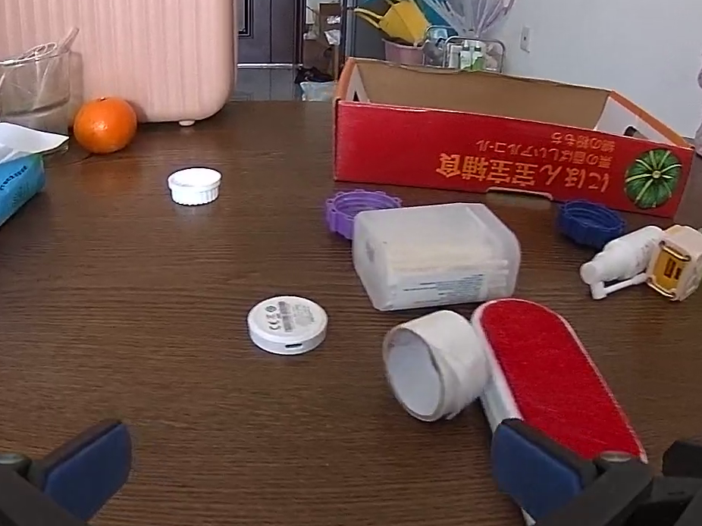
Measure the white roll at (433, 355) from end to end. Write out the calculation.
Physical span ≈ 4.4 cm
Edge pixels: (419, 318), (456, 415)
Span in pixels = √((456 − 419)² + (415 − 318)²) = 104 px
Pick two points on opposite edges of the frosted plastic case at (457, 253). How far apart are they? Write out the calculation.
Physical span ≈ 9.6 cm
Edge pixels: (354, 263), (519, 248)
Span in pixels = √((519 − 354)² + (263 − 248)²) = 166 px
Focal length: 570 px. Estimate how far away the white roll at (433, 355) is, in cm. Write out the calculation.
Depth = focal length × physical span / span in pixels = 570 × 4.4 / 104 = 24.1 cm
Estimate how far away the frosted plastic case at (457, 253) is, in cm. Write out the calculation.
Depth = focal length × physical span / span in pixels = 570 × 9.6 / 166 = 33.0 cm
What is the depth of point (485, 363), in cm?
23.1
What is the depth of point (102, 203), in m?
0.431
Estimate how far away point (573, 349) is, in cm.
24.3
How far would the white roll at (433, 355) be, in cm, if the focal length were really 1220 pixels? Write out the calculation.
Depth = focal length × physical span / span in pixels = 1220 × 4.4 / 104 = 51.6 cm
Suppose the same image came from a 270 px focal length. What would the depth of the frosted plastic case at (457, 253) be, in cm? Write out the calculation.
Depth = focal length × physical span / span in pixels = 270 × 9.6 / 166 = 15.6 cm
